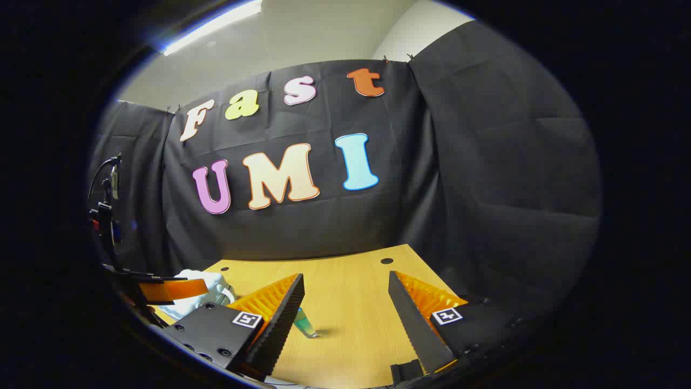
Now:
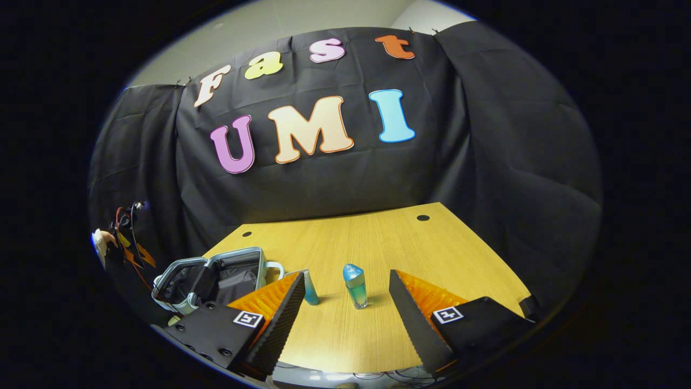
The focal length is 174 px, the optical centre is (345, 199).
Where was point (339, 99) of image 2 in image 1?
[307, 147]
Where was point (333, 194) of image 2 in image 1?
[301, 239]
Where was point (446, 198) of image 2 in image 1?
[414, 240]
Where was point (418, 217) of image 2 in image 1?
[382, 260]
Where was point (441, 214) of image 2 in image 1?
[406, 256]
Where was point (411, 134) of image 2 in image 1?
[374, 181]
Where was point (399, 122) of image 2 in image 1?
[363, 169]
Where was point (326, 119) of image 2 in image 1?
[294, 167]
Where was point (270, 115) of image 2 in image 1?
[244, 161]
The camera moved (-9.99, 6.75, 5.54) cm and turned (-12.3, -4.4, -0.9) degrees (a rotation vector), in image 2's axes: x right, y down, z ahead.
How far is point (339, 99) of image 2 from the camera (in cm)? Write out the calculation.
Match in image 1: (307, 147)
Lens distortion: too large to triangulate
Depth ≈ 72.8 cm
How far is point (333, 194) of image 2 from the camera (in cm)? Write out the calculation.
Match in image 1: (301, 239)
Lens distortion: too large to triangulate
Depth ≈ 83.2 cm
